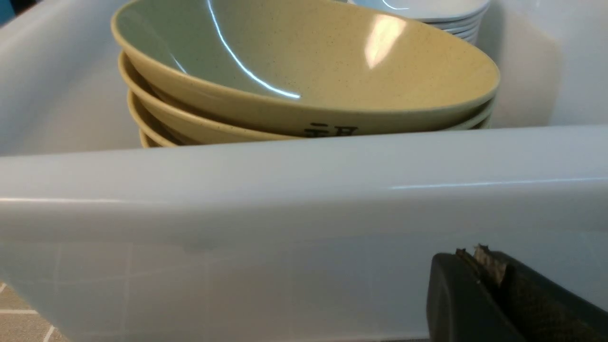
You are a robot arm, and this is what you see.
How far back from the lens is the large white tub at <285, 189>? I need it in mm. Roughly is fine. 120 mm
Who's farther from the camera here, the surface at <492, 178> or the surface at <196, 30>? The surface at <196, 30>
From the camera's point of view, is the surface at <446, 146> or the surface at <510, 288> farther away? The surface at <446, 146>
